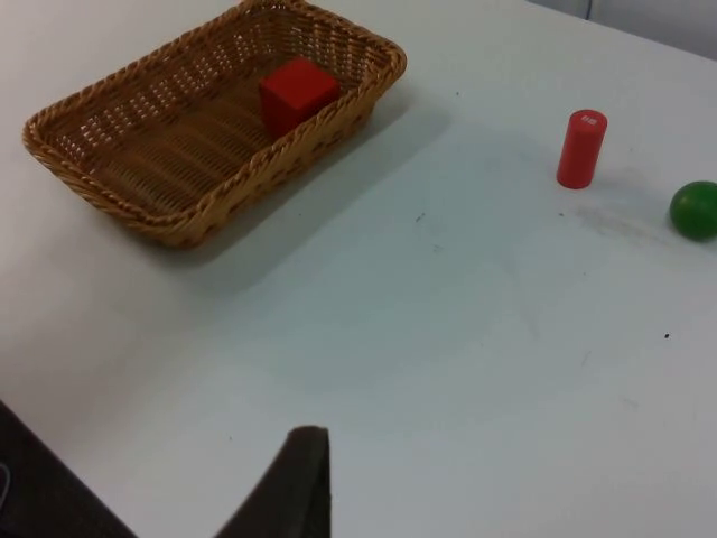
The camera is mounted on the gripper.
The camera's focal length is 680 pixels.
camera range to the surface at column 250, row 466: 42.3 cm
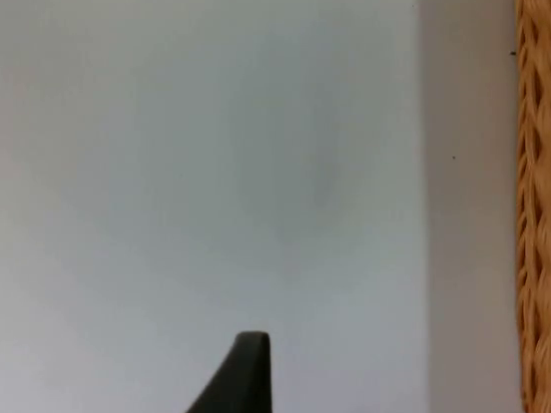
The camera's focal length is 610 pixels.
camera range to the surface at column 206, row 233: 26.0 cm
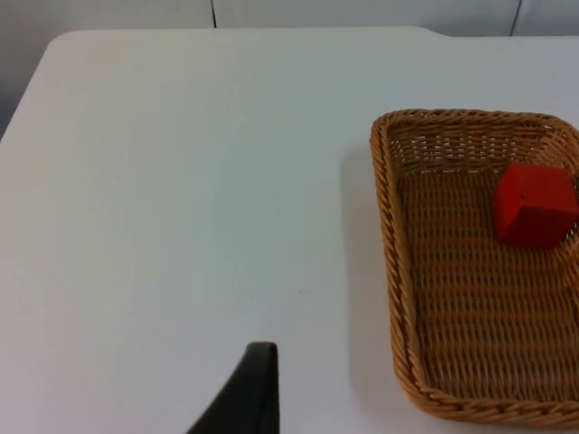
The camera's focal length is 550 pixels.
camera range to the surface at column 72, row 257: 49.7 cm
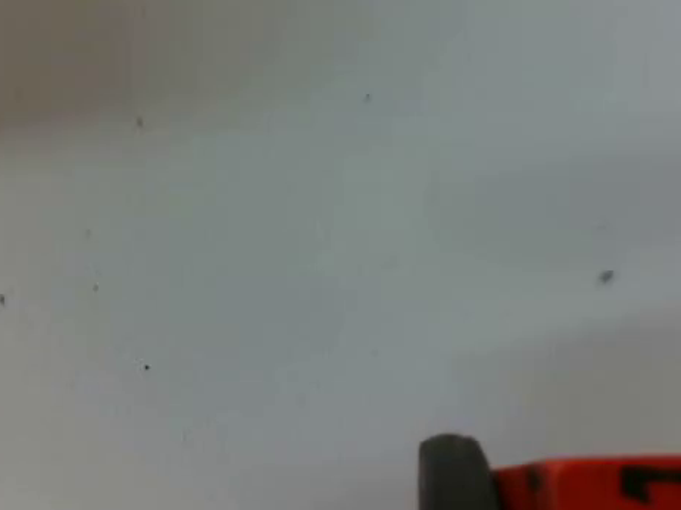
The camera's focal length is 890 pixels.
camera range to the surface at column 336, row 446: 20.1 cm
